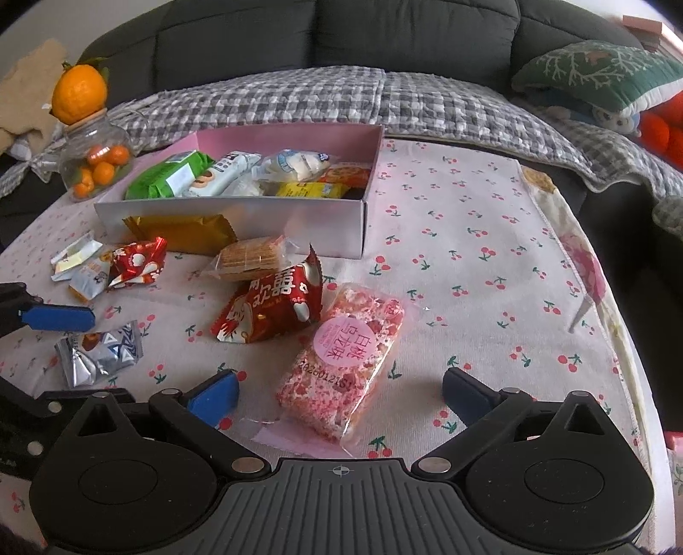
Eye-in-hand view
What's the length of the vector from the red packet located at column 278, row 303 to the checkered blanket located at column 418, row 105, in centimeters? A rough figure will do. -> 37
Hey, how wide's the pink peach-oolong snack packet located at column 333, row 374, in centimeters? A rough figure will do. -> 3
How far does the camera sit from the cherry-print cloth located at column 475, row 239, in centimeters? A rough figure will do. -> 24
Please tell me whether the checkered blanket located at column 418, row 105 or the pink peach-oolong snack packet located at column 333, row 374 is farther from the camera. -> checkered blanket
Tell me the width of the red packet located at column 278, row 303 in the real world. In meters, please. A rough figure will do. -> 0.03
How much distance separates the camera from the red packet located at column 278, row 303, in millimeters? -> 153
